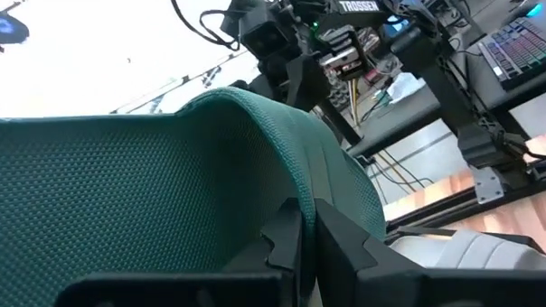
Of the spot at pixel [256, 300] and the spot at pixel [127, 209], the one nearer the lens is the spot at pixel [256, 300].
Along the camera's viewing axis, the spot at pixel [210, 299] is four centimetres out.
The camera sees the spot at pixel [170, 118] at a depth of fourteen centimetres.
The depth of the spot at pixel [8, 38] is two hundred twenty-two centimetres.
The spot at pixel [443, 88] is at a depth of fifty-six centimetres.
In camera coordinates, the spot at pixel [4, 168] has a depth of eleven centimetres.
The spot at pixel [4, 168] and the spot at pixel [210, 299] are twelve centimetres apart.
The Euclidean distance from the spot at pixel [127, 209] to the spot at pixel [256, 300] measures eleven centimetres.
